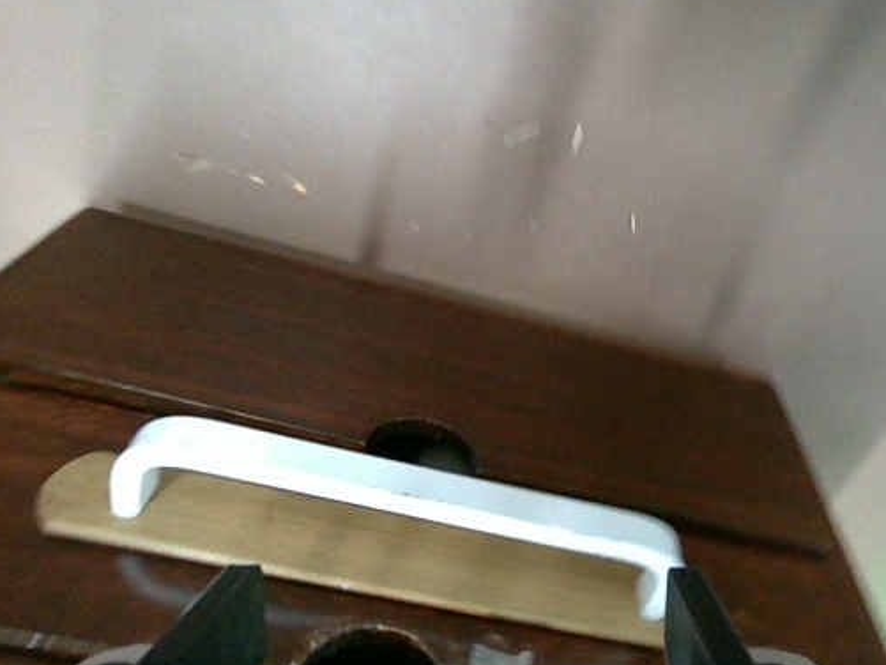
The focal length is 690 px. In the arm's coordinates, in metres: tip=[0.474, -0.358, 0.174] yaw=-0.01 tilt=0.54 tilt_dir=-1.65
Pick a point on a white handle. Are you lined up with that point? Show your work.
White handle: at (398, 497)
Where the gripper would land: (475, 488)
Error right in the image ≈ -0.021 m
Error up in the image ≈ 0.001 m
Image right, in the arm's axes = (cos(yaw), sin(yaw)) = (cos(-0.01), sin(-0.01)) = (1.000, -0.010)
Image up, in the arm's axes = (-sin(yaw), cos(yaw)) = (0.010, 1.000)
Move = error right · image right + error up · image up = -0.021 · (1.000, -0.010) + 0.001 · (0.010, 1.000) = (-0.021, 0.001) m
Goal = tip + move = (0.474, -0.358) + (-0.021, 0.001) = (0.453, -0.357) m
Length of the move = √((-0.021)² + 0.001²) = 0.021 m
Lined up (within 0.02 m)? 0.021 ≥ 0.02, so no
